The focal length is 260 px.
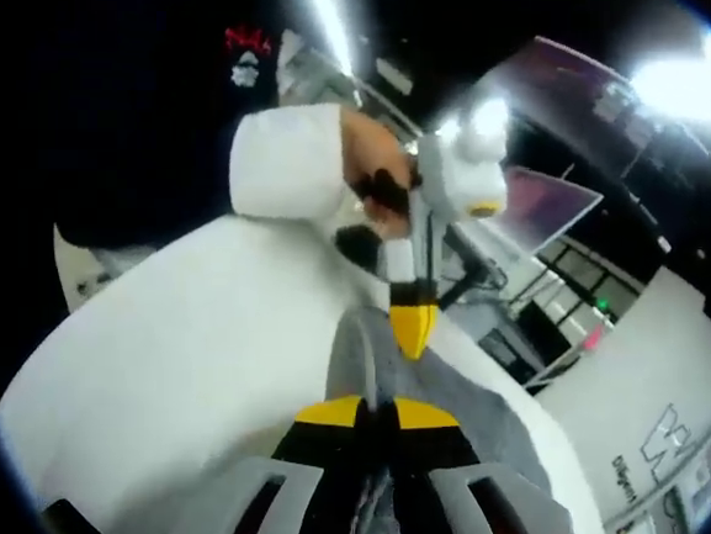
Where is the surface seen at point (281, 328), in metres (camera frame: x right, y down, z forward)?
(-0.044, 0.036, 0.148)

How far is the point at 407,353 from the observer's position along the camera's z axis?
18.9 cm

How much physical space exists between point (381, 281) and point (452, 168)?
185mm

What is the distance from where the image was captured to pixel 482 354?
439mm

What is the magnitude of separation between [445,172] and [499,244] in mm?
316

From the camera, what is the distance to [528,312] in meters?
3.009

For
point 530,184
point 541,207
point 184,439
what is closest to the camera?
point 184,439

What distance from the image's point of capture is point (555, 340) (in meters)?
2.234

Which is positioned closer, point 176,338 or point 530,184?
point 176,338

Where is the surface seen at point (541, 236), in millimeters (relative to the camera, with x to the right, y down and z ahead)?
(308, -55, 354)

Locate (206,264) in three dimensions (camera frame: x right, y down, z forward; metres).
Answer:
(-0.090, -0.002, 0.139)

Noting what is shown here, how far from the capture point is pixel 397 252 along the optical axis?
0.184 metres

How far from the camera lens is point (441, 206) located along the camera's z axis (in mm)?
194

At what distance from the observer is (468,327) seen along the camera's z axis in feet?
6.396

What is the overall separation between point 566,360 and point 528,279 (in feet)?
7.390

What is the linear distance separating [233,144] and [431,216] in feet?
0.583

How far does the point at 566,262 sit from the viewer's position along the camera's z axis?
3.181m

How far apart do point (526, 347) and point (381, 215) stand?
234.9 cm

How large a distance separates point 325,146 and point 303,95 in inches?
190.11

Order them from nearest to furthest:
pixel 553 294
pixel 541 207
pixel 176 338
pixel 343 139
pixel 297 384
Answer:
pixel 176 338
pixel 297 384
pixel 343 139
pixel 541 207
pixel 553 294

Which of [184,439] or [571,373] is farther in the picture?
[571,373]

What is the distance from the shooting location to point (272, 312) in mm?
153

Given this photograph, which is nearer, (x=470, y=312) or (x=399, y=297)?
(x=399, y=297)
